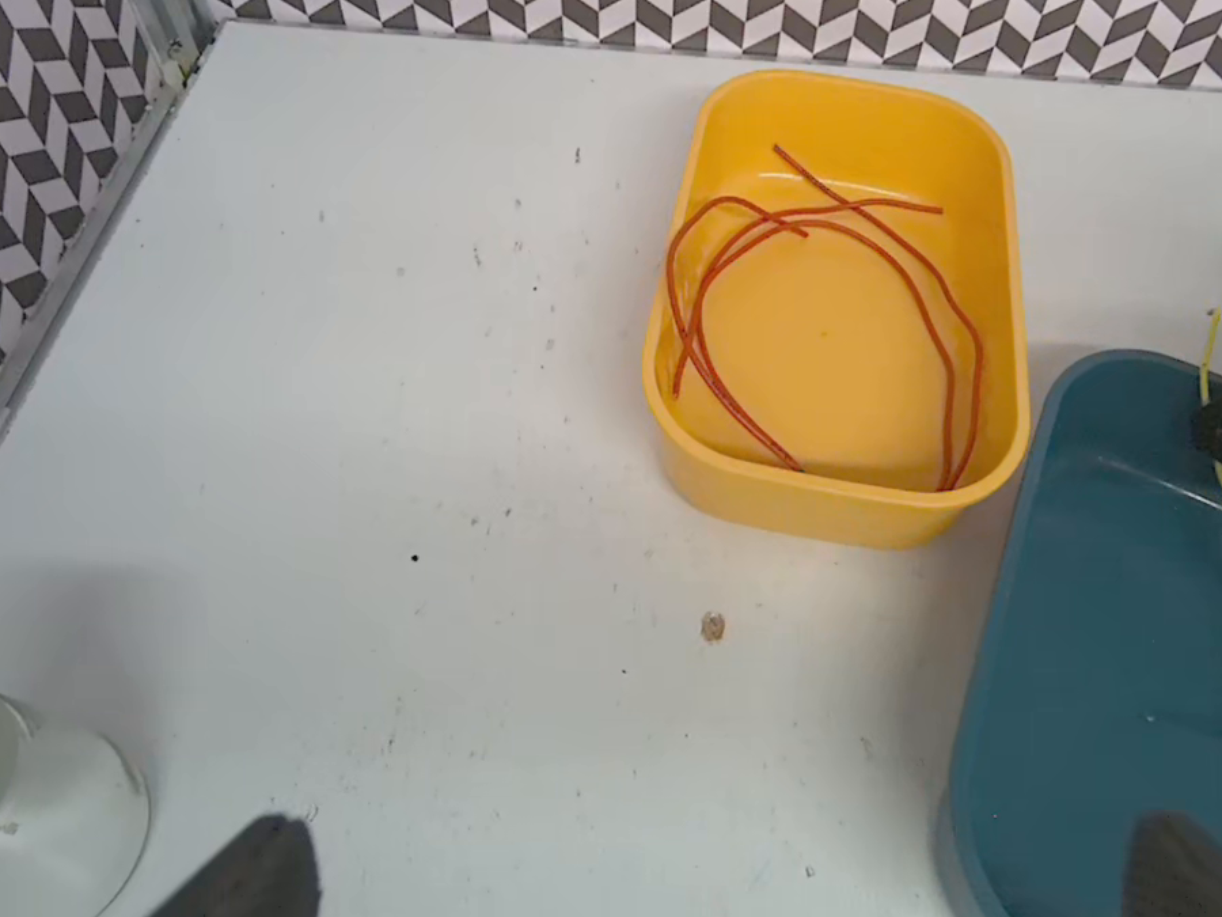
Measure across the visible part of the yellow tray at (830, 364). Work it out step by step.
Real size: about 24.7 cm
Edges: (812, 537), (891, 87)
Apparent size = sqrt((891 - 812)^2 + (537 - 87)^2) = 457 px
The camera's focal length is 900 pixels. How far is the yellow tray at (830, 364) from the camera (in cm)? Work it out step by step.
Distance = focal length * real size / apparent size = 900 * 24.7 / 457 = 48.6 cm
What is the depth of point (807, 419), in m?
0.466
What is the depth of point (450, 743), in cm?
36.2
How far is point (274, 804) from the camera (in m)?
0.345
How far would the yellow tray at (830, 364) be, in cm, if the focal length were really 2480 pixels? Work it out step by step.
Distance = focal length * real size / apparent size = 2480 * 24.7 / 457 = 134.0 cm
